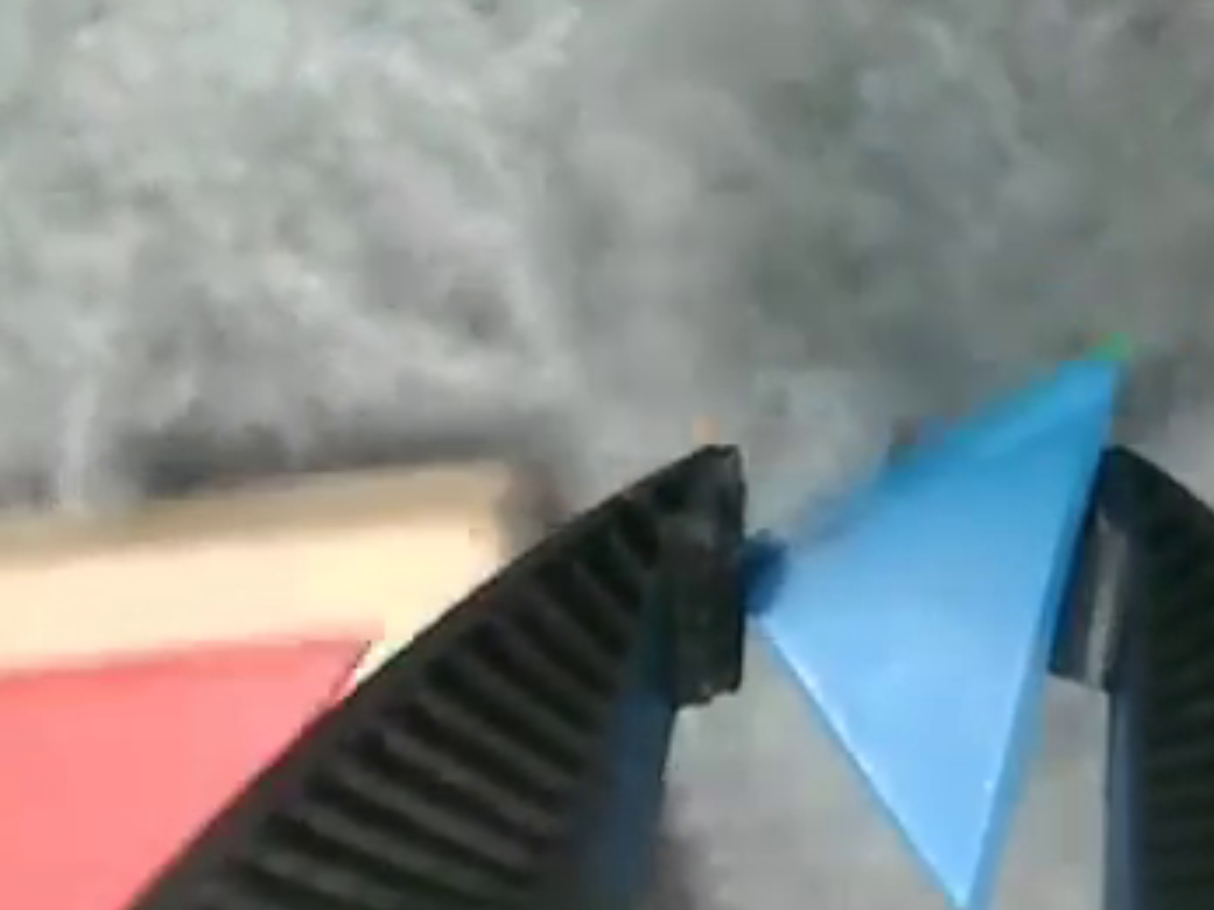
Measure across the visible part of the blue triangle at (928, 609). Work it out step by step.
True size ≈ 2.2 cm
Opposite edges: (765, 570), (1051, 640)
Size in the image = sqrt((1051 - 765)^2 + (640 - 570)^2) = 294 px
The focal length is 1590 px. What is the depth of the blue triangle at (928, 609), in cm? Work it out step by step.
Distance = focal length * true size / size in the image = 1590 * 2.2 / 294 = 11.9 cm
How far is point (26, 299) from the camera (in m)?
0.128
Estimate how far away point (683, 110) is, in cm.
11.8
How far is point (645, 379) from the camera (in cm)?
12.8
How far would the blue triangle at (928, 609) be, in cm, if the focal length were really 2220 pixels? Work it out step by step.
Distance = focal length * true size / size in the image = 2220 * 2.2 / 294 = 16.6 cm
